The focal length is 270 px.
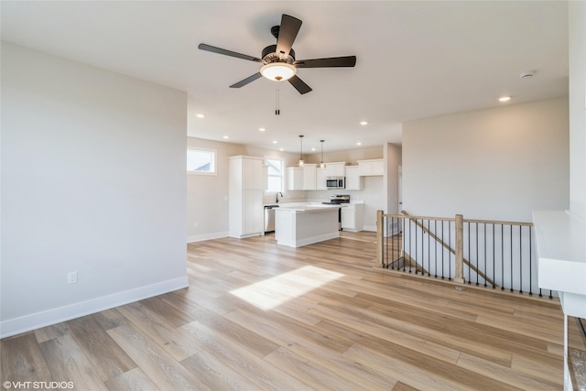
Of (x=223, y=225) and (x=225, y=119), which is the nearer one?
(x=225, y=119)

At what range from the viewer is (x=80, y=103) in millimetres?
2873

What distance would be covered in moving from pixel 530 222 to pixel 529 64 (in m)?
2.15

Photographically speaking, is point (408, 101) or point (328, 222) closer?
point (408, 101)

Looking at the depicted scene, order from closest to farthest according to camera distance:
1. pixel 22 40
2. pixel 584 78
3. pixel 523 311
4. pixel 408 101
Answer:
pixel 584 78 < pixel 22 40 < pixel 523 311 < pixel 408 101

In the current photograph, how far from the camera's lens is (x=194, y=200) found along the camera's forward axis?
6.94 metres

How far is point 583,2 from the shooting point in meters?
1.35

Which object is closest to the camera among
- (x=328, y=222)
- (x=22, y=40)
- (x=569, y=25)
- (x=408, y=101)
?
(x=569, y=25)

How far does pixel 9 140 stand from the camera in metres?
2.47

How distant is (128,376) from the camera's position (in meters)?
1.97

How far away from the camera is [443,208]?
488cm

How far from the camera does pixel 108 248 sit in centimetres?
307

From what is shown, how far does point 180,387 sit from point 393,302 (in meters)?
2.38

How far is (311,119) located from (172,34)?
3167 mm

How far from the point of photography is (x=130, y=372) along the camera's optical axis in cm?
202

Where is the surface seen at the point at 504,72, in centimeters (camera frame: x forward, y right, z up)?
(310, 240, 140)

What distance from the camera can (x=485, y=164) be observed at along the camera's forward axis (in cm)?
449

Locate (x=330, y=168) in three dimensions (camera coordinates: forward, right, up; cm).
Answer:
(935, 127, 94)

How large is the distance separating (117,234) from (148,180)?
721 millimetres

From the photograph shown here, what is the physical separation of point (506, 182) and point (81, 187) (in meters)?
5.81

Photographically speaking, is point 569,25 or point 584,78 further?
point 569,25

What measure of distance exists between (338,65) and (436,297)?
2.96m

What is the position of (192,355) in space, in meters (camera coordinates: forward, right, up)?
(2.21, -0.81, -1.30)
